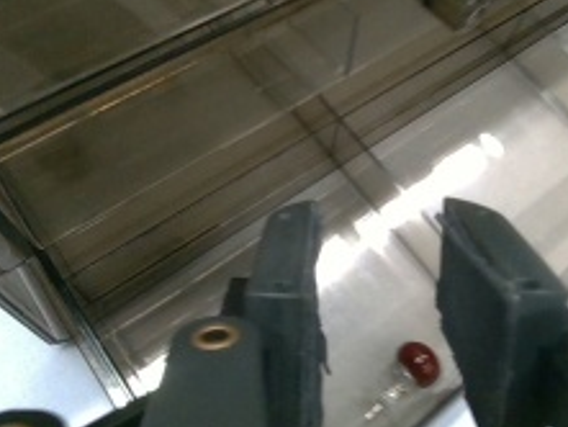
| greater camera distance (the small red bead near (420, 361), the spot at (145, 39)) | small red bead near (420, 361) |
| front-most of the spot at (39, 86), the spot at (186, 276) | spot at (39, 86) |
| camera range to the spot at (525, 289) (inches) | 2.6 |
| the spot at (381, 27)-the spot at (301, 186) closer to camera | spot at (381, 27) |
